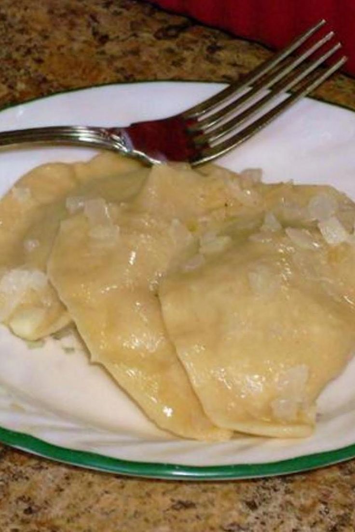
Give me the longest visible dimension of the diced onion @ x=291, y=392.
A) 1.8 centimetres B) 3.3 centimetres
A) 1.8 centimetres
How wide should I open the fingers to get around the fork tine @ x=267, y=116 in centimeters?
0.3 centimetres.
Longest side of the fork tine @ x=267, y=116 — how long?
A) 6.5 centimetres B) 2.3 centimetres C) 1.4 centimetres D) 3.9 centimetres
A) 6.5 centimetres
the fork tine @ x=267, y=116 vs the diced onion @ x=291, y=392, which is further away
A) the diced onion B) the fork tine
B) the fork tine
